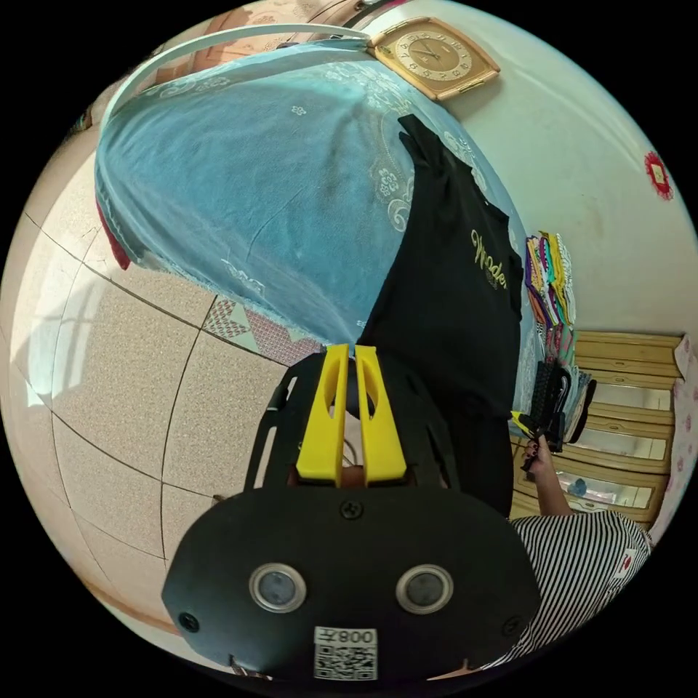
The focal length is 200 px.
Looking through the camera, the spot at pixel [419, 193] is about 331 millimeters away.
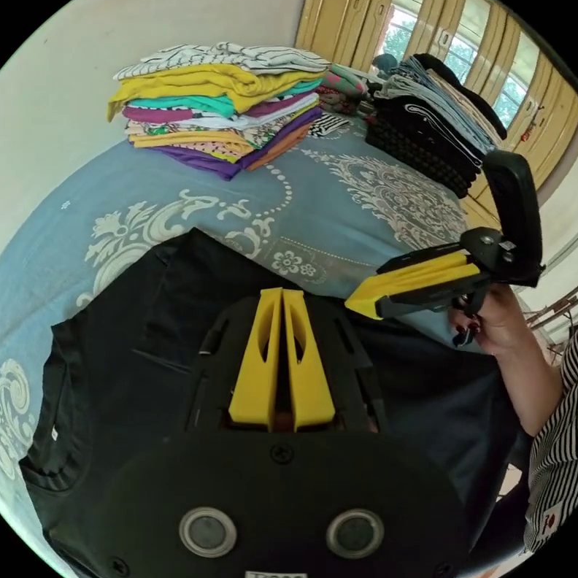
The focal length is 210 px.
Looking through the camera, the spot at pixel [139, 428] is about 160 millimeters away.
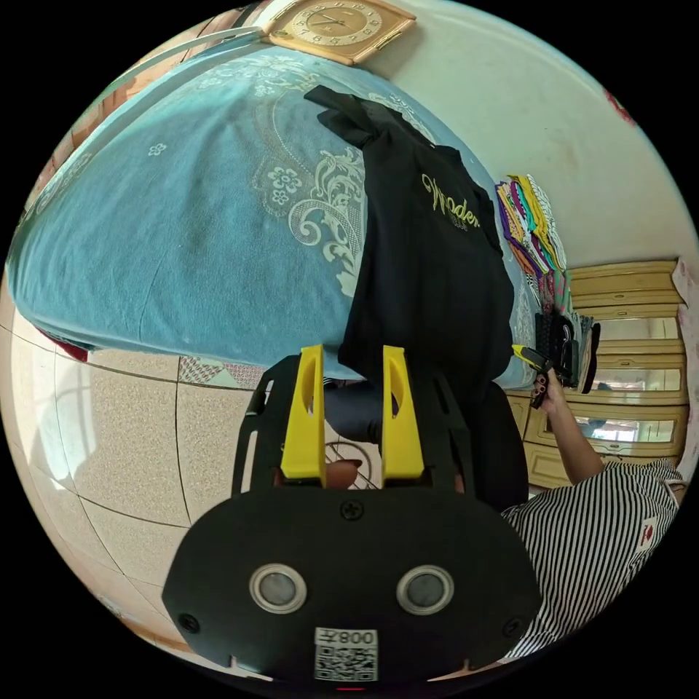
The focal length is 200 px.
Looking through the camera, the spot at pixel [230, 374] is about 810 millimeters away.
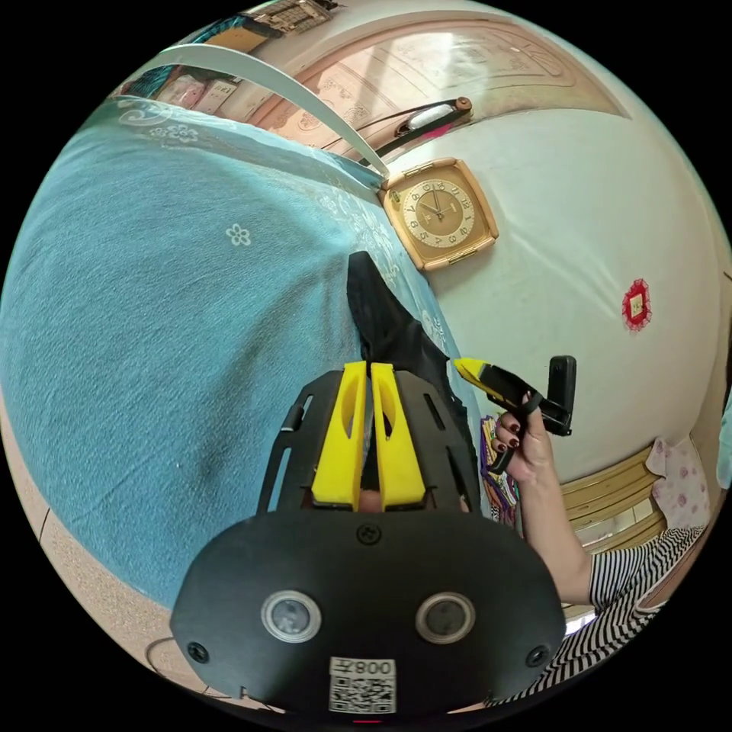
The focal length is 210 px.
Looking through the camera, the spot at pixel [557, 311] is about 881 millimeters away.
